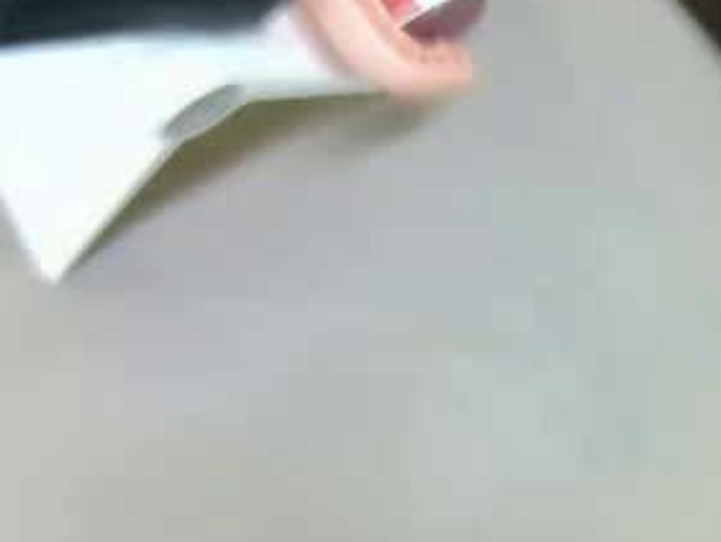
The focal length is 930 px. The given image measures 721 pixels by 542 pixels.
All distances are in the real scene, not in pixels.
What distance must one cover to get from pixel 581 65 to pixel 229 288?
0.144 metres

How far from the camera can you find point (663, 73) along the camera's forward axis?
1.061 ft

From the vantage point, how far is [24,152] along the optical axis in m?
0.290

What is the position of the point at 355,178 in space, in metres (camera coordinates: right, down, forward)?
(-0.002, -0.031, 0.309)

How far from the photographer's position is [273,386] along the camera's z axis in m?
0.298

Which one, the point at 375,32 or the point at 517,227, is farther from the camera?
the point at 517,227

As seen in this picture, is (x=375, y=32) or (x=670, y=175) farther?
(x=670, y=175)

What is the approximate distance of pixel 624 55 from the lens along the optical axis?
0.323 metres

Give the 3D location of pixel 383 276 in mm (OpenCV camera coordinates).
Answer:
(7, 2, 305)

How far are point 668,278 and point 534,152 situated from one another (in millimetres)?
64

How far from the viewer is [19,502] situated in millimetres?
286

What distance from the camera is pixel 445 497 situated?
29.7 cm

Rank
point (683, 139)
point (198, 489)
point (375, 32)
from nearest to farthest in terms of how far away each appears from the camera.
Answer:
point (375, 32), point (198, 489), point (683, 139)

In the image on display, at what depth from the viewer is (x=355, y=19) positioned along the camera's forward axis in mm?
247

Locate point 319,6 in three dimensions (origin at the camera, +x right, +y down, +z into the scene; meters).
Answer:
(-0.013, -0.071, 0.247)

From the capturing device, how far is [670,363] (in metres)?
0.309

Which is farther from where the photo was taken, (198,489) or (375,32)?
(198,489)

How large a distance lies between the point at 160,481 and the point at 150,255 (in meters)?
0.072

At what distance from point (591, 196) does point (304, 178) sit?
3.86 inches

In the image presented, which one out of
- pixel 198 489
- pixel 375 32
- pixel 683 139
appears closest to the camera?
pixel 375 32

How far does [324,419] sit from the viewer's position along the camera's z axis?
0.977 ft

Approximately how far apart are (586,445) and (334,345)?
0.299 feet

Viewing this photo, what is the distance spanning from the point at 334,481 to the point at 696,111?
0.184 metres
